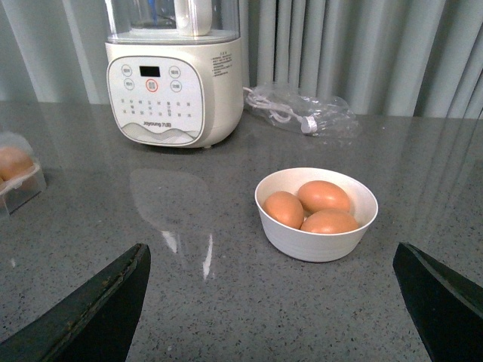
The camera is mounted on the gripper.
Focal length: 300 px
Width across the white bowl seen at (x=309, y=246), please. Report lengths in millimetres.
108 mm.
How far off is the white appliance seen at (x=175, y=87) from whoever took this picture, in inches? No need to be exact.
17 in.
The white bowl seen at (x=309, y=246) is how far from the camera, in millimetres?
261 mm.
